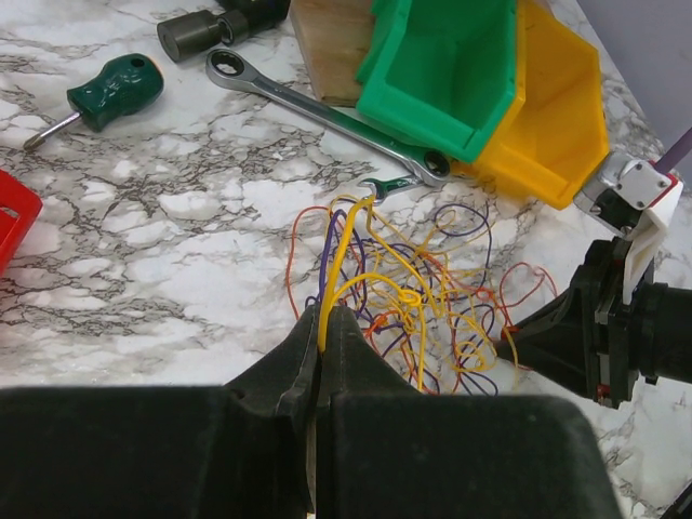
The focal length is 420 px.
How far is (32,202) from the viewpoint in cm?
22.3

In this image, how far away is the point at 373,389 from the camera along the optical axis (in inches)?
3.09

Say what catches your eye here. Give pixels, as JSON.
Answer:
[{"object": "yellow wire", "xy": [344, 242]}]

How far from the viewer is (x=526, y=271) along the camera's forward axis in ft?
1.366

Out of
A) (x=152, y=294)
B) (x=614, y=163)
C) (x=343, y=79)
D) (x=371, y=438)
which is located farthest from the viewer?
(x=343, y=79)

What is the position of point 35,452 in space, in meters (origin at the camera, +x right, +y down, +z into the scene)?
(-0.023, 0.014, 0.031)

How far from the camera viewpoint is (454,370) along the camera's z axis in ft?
1.111

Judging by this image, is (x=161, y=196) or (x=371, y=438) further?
(x=161, y=196)

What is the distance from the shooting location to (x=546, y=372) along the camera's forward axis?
321 mm

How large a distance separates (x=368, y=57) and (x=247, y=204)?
0.175 metres

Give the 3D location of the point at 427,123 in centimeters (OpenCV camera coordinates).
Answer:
(6.7, -12.0, 36.0)

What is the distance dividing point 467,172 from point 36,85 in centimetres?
35.9

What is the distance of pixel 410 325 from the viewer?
332mm

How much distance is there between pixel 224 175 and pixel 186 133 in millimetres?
42

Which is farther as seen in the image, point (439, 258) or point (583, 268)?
point (439, 258)

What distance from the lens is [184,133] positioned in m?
0.312

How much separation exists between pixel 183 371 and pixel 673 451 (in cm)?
46.6

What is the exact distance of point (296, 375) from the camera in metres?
0.085
